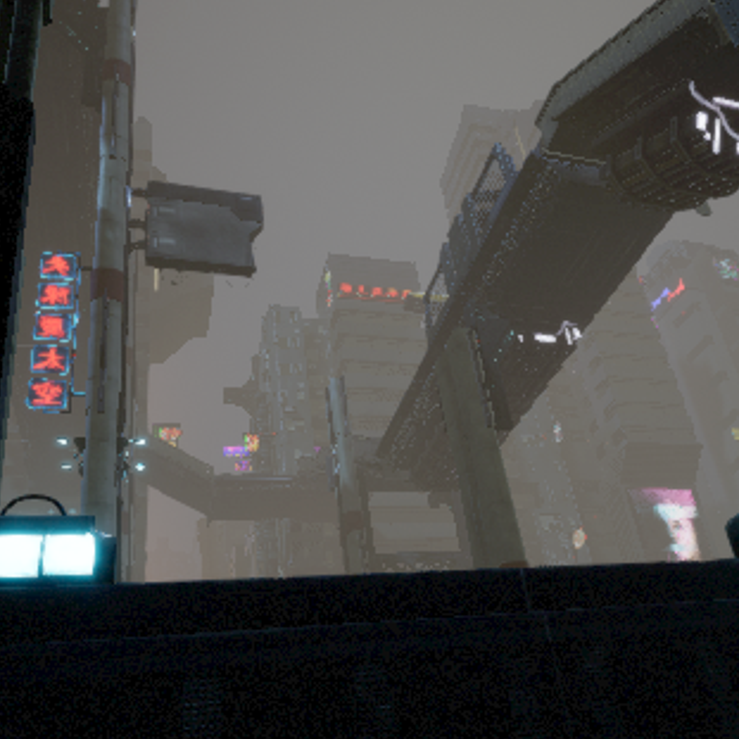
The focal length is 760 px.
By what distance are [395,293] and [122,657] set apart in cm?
7405

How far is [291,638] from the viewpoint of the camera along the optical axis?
415 centimetres

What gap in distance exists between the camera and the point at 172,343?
273 feet

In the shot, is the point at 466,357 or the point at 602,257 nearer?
the point at 466,357

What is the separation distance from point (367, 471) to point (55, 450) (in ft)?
78.8

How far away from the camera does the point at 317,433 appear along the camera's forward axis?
69.5 m

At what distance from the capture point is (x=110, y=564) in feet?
14.2

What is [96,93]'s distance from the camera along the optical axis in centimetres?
2751

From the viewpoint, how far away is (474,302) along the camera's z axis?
85.9 feet

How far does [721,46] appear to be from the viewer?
53.5 ft

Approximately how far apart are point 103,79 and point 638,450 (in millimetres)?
60203

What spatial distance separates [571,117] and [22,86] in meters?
19.8

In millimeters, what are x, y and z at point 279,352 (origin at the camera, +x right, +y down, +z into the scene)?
(-7845, -1033, 71799)

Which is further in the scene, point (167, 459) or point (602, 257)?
point (167, 459)

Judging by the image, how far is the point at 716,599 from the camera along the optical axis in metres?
4.98

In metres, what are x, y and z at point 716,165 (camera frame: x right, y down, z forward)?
(8.45, -4.83, 18.33)

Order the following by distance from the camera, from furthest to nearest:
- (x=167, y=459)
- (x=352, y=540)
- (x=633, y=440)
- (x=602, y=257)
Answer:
(x=633, y=440), (x=167, y=459), (x=352, y=540), (x=602, y=257)

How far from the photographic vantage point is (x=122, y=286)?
875 inches

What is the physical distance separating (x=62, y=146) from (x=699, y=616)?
115 ft

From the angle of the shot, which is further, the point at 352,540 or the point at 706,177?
the point at 352,540

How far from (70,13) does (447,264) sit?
51.4ft

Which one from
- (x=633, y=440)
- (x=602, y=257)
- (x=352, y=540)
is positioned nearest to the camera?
(x=602, y=257)

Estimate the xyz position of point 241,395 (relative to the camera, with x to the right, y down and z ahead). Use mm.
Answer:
(-12267, 3119, 77492)
